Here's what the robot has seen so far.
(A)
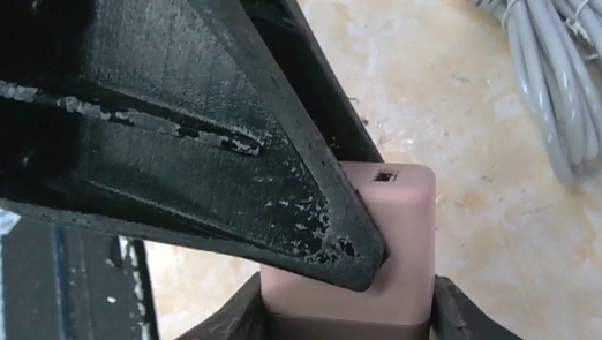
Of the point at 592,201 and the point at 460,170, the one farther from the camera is the point at 460,170.
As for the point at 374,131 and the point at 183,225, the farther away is the point at 374,131.
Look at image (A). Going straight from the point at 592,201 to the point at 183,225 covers 0.201 meters.
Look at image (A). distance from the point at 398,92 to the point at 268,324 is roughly 0.209 meters
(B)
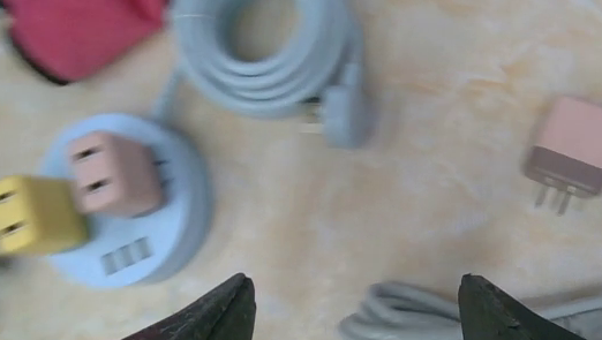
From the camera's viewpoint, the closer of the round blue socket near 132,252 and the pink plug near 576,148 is the pink plug.
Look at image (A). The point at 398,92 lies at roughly 0.293 meters from the camera.
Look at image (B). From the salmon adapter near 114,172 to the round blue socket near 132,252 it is 0.065 meters.
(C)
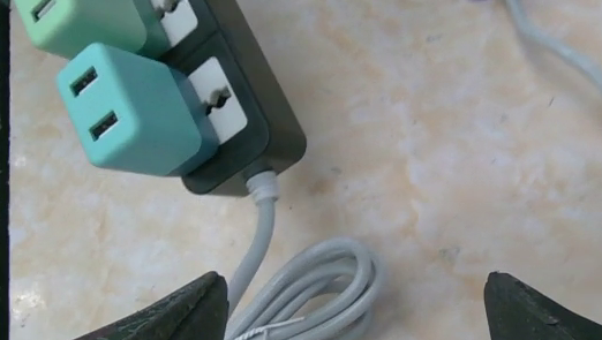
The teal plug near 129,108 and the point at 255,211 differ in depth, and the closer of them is the teal plug near 129,108.
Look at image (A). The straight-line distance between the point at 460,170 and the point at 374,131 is 0.058 meters.
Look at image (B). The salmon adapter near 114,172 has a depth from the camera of 0.273 meters.
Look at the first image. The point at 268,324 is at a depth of 0.111 meters.
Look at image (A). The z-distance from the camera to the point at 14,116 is 0.103 meters.
